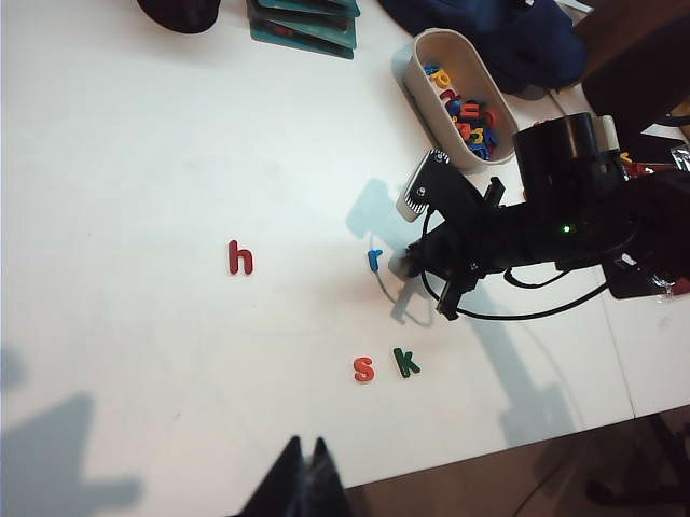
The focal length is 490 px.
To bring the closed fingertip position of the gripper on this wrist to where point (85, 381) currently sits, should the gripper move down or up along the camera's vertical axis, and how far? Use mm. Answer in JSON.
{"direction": "down", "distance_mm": 56}

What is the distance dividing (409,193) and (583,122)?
14.8cm

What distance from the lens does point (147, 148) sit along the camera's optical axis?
1.494 feet

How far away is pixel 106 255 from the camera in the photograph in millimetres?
411

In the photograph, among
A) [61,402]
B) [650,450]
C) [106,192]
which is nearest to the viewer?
[61,402]

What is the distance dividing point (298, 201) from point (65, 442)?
290mm

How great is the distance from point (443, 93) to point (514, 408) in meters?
0.409

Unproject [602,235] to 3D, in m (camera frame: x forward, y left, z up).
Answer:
(0.354, -0.178, 0.018)

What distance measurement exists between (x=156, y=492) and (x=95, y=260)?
191 millimetres

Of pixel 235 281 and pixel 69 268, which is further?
pixel 235 281

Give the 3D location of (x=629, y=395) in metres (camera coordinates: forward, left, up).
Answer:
(0.649, -0.362, -0.179)

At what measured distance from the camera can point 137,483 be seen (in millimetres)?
371

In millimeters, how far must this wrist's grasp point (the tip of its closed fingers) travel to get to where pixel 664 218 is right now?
319

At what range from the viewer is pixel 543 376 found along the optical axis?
0.592m

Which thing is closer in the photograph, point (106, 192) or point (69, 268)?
point (69, 268)

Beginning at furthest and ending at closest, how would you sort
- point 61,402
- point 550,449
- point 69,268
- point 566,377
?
point 550,449 → point 566,377 → point 69,268 → point 61,402

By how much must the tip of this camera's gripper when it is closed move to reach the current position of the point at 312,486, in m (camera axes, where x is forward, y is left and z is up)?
(-0.005, -0.002, -0.004)

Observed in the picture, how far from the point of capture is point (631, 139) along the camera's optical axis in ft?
2.728

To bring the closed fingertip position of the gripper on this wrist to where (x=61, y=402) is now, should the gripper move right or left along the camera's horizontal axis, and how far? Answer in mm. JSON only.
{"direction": "left", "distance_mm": 208}

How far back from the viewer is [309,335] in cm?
47.1

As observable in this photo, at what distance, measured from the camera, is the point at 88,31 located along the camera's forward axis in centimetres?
46.4

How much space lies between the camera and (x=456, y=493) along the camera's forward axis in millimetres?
1287

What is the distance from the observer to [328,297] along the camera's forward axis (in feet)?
1.617

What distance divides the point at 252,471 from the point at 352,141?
362mm

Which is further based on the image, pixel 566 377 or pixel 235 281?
pixel 566 377

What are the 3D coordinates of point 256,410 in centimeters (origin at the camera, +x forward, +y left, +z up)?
(42.7, 8.5, -13.2)

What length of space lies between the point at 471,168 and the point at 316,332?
1.047 feet
